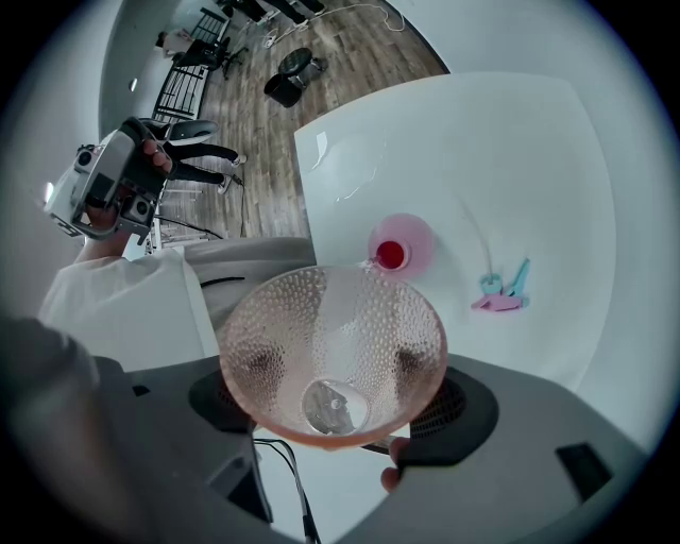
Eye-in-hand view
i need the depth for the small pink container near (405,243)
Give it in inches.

4.3 in

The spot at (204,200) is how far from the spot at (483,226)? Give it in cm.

317.5 cm

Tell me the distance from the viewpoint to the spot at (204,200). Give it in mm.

2047 mm

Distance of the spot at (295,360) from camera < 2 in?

No

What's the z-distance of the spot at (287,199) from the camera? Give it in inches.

51.0 in

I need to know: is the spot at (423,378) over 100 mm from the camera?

No

